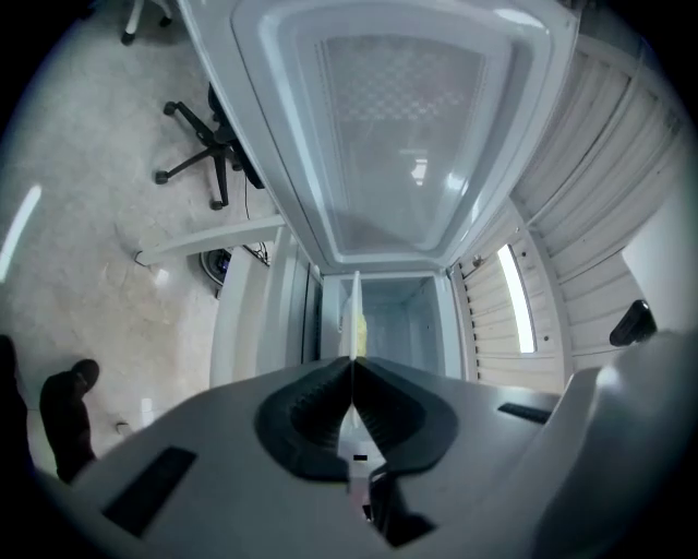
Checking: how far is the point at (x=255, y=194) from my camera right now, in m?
about 1.172 meters

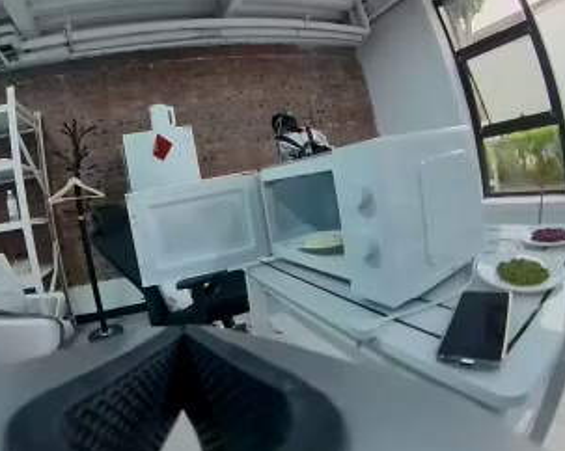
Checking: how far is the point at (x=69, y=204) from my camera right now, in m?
about 1.818 meters

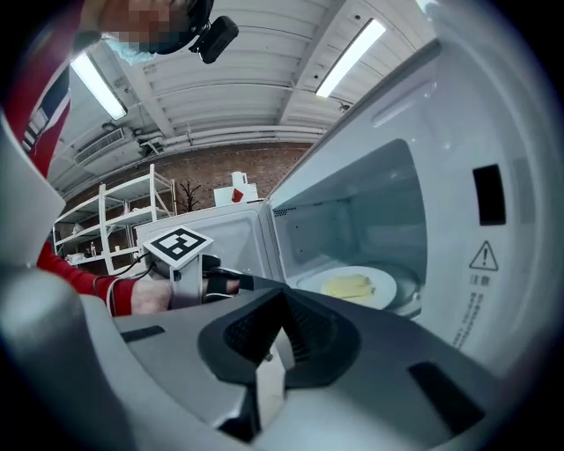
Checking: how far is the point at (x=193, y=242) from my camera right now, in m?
about 0.147 meters

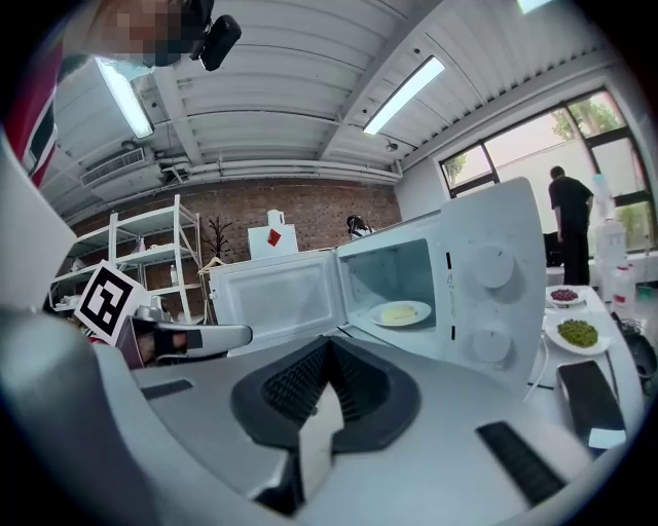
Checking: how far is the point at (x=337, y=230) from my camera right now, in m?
about 2.477 meters

